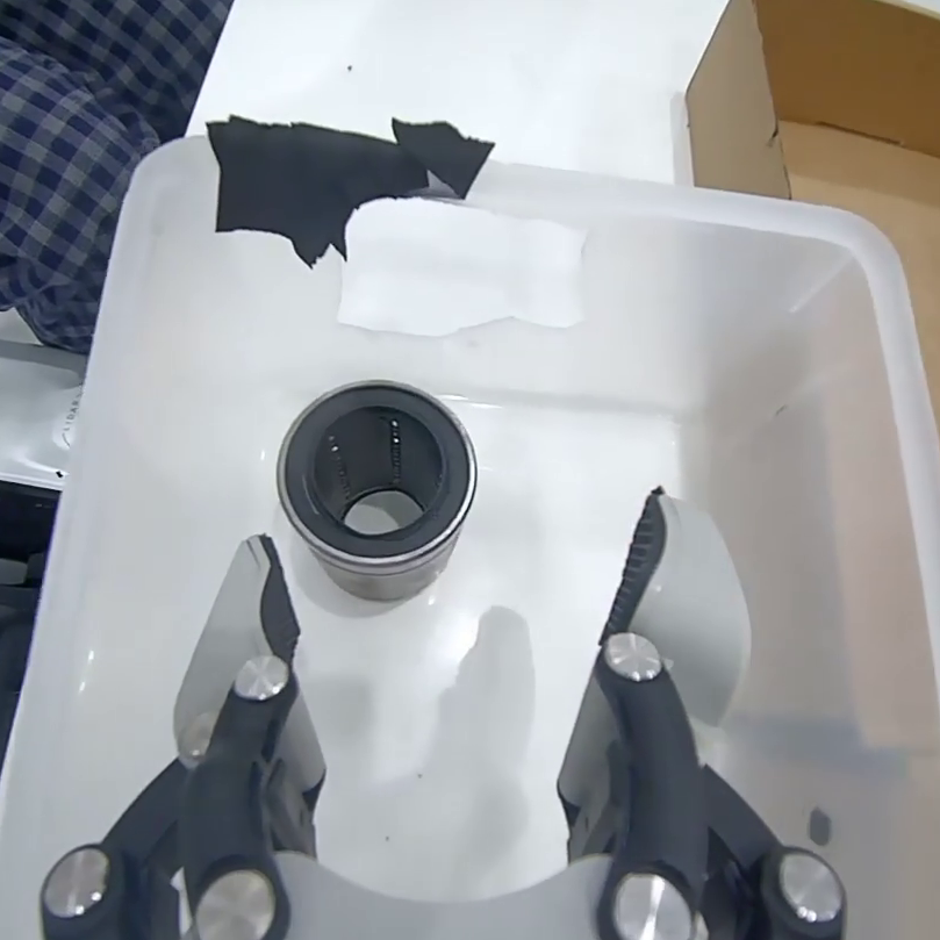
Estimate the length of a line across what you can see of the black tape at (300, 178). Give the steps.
True size ≈ 6.1 cm
Opposite edges: (219, 190), (463, 197)
Apparent size = sqrt((463 - 219)^2 + (197 - 190)^2) = 244 px
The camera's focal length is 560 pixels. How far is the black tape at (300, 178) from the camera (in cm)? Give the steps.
Depth = focal length * true size / apparent size = 560 * 6.1 / 244 = 14.0 cm
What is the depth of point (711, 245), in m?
0.15
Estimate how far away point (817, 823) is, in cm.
14.6
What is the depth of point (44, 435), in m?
0.45
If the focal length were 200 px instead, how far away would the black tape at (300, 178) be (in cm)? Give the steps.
Depth = focal length * true size / apparent size = 200 * 6.1 / 244 = 5.0 cm
